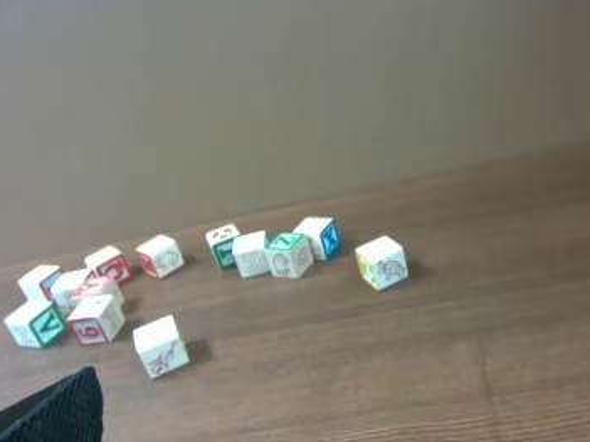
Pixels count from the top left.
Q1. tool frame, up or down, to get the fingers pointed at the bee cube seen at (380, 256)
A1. down

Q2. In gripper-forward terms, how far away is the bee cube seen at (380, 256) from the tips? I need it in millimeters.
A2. 315 mm

